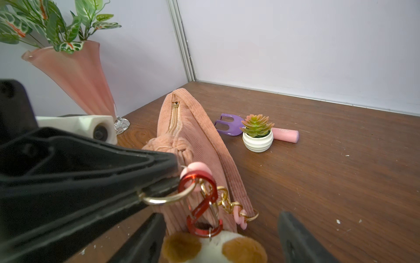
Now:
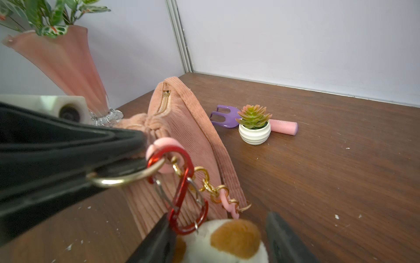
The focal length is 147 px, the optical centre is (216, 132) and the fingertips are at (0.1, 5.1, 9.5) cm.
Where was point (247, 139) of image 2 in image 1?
[251, 147]
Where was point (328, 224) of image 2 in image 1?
[330, 228]
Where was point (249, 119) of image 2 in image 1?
[253, 128]
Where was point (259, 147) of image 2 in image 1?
[263, 154]
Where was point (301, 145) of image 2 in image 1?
[302, 152]
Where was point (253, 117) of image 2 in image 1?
[257, 126]
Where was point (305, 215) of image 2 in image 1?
[308, 220]
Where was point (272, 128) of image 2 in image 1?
[274, 136]
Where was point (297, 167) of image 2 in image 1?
[299, 173]
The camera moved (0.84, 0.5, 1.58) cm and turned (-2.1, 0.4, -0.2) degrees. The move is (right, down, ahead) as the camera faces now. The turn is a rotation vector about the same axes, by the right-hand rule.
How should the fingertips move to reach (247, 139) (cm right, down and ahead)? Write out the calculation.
Same point in image 1: (251, 147)
Lens distortion: small
Corrected for the turn = (251, 147) rotated by (2.1, -0.4, 0.2) degrees = (250, 142)
Parallax in x = 250 - 247 = 3 px, too small to triangulate
Estimated depth ≈ 29.7 cm
Right of the camera = (x - centre x) × depth / focal length = (247 - 216) × 29.7 / 147 = 6.3 cm
Down from the camera = (y - centre y) × depth / focal length = (139 - 132) × 29.7 / 147 = 1.4 cm
From the fingertips = (right, down, depth) - fingertips = (6.3, 1.4, 29.7) - (0.1, 5.1, 9.5) = (6.2, -3.7, 20.2) cm
Between the fingers? no
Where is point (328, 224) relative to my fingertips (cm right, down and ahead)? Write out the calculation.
Same point in image 1: (330, 228)
Lens distortion: small
Corrected for the turn = (330, 228) rotated by (2.1, -0.4, 0.2) degrees = (325, 220)
Parallax in y = 220 - 224 = -4 px, too small to triangulate
Estimated depth ≈ 18.3 cm
Right of the camera ≈ 14.0 cm
Down from the camera ≈ 10.7 cm
From the fingertips = (right, down, depth) - fingertips = (14.0, 10.7, 18.3) - (0.1, 5.1, 9.5) = (13.9, 5.6, 8.8) cm
Between the fingers? no
